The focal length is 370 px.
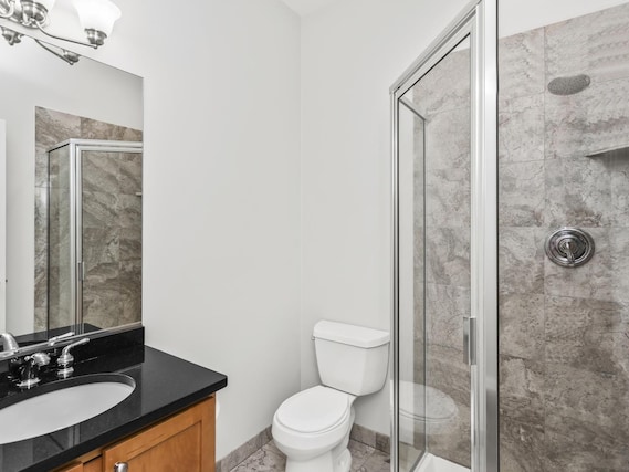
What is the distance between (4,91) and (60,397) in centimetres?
100

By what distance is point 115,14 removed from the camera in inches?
53.0

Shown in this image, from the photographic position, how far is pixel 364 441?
2.19m

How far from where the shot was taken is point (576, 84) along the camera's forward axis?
46.1 inches

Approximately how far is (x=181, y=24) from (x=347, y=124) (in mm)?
1011

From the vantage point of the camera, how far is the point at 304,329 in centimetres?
244

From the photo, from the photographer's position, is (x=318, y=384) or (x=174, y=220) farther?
(x=318, y=384)

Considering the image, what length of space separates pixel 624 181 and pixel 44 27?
1.91 metres

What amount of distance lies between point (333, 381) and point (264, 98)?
5.52 ft

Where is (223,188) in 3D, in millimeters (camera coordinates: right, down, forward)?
(-475, -249, 1928)

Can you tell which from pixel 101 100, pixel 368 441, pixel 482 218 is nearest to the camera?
pixel 482 218

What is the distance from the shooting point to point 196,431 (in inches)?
43.3

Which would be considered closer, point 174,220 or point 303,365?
point 174,220

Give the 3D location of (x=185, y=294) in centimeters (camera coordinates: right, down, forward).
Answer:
(-61, 28, 174)

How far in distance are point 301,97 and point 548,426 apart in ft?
7.09

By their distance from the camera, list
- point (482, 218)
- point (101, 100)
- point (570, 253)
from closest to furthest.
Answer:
point (482, 218) < point (570, 253) < point (101, 100)

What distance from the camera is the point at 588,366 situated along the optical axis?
1.17 m

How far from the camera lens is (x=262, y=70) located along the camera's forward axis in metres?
2.15

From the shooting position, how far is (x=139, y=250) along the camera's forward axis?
1.56 m

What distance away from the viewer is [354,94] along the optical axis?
2195mm

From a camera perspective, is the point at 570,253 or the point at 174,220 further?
the point at 174,220

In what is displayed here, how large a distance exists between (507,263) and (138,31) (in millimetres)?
1666

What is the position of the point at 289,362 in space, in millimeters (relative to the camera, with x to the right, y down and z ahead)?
(-163, 810, 2359)
